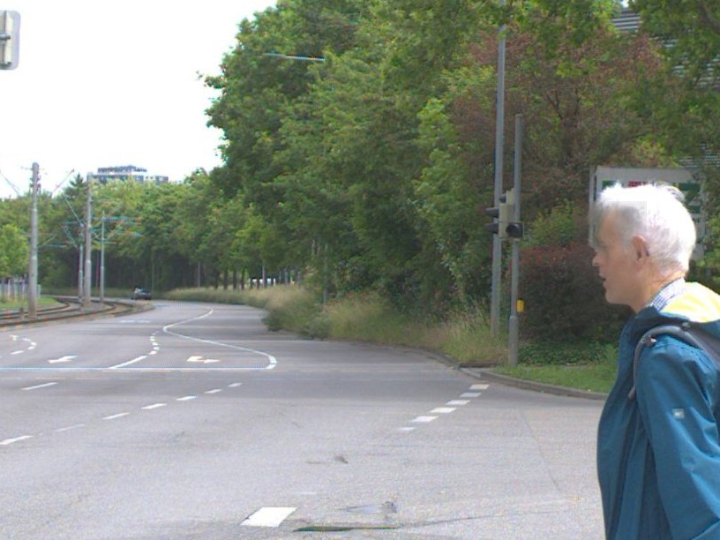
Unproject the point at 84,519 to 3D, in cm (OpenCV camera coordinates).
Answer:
(-172, 154, 1888)

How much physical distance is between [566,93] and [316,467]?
115 feet

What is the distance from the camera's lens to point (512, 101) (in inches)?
2438

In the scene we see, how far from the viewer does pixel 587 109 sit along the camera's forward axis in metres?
59.0

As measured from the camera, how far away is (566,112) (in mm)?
59111

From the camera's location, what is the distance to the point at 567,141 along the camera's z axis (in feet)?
201

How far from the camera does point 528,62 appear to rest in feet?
190

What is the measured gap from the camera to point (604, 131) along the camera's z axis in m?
59.3

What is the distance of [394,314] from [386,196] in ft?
12.0

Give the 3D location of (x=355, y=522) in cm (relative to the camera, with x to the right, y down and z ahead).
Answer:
(-3, 159, 1907)

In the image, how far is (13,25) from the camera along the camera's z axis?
53567 mm

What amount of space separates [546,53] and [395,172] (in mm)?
13638

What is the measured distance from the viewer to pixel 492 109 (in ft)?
197

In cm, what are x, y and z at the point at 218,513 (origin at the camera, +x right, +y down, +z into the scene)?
(-91, 156, 1954)

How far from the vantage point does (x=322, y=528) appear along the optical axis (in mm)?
18746
